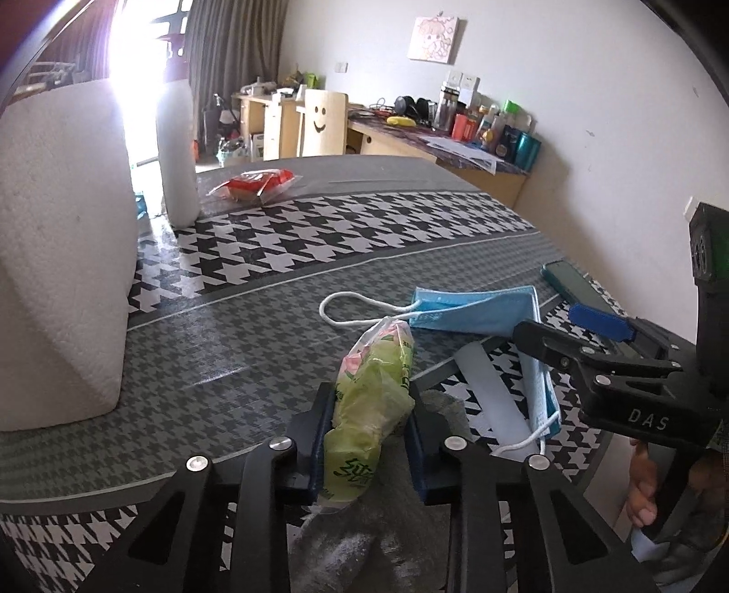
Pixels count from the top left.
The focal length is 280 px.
Between the grey cloth near column 388, row 542 and the blue face mask, the one that comes first in depth is the grey cloth.
In camera coordinates, the green plastic bag has a depth of 10 centimetres.
